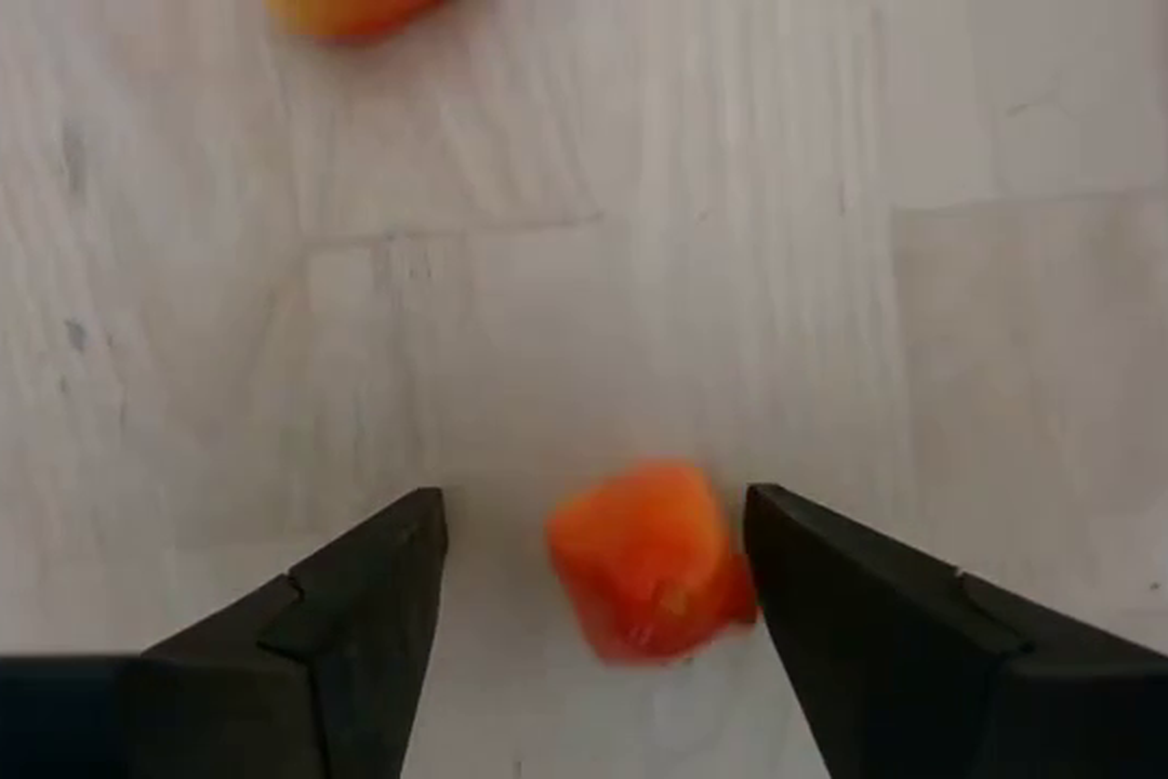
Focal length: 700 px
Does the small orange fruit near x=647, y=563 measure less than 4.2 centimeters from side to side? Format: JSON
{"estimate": true}

